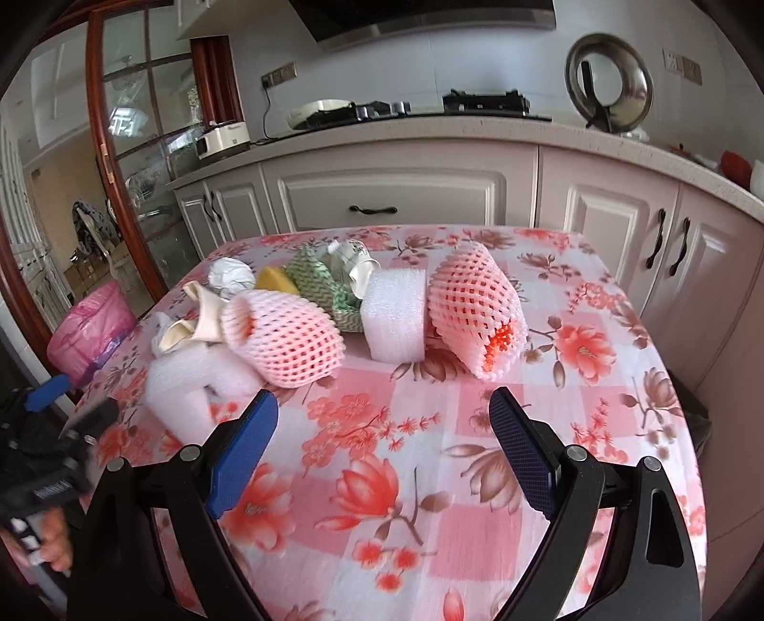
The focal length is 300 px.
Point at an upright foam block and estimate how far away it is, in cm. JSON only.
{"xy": [394, 315], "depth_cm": 23.6}
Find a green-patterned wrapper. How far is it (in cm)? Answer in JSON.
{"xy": [325, 282], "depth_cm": 25.5}
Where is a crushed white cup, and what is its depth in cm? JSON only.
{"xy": [354, 263], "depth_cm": 33.6}
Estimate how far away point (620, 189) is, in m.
0.356
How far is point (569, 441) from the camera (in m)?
0.180
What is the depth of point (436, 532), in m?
0.151
